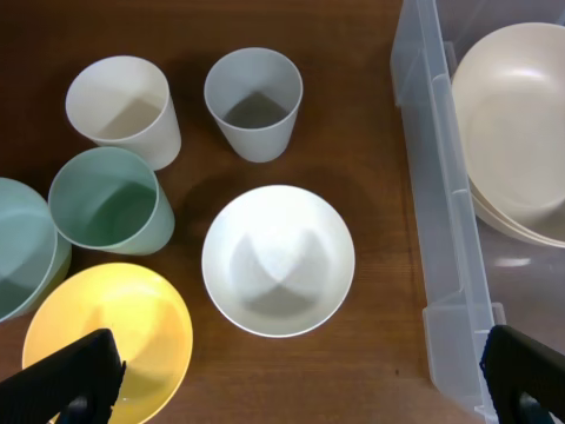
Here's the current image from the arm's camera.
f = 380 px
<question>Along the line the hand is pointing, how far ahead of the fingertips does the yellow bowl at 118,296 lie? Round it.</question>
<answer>19 centimeters forward.</answer>
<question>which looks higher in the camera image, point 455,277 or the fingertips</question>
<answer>In the camera image, point 455,277 appears higher than the fingertips.</answer>
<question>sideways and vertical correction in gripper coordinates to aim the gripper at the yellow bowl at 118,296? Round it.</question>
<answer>The in-plane displacement from the gripper axis to the yellow bowl at 118,296 amounts to 16 centimeters to the left and 13 centimeters down.</answer>
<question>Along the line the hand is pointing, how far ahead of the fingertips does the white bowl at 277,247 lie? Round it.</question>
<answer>23 centimeters forward.</answer>
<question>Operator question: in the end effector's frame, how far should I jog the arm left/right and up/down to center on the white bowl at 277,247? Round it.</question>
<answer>To center the white bowl at 277,247 on the tool axis, the gripper moves 3 centimeters to the left and 11 centimeters down.</answer>
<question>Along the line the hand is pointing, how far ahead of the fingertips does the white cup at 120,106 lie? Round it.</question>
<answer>28 centimeters forward.</answer>
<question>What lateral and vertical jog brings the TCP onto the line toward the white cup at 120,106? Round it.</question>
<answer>Roughly 17 centimeters to the left and 1 centimeter up.</answer>
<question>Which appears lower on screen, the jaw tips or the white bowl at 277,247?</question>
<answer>In the 2D image, the jaw tips appear lower than the white bowl at 277,247.</answer>
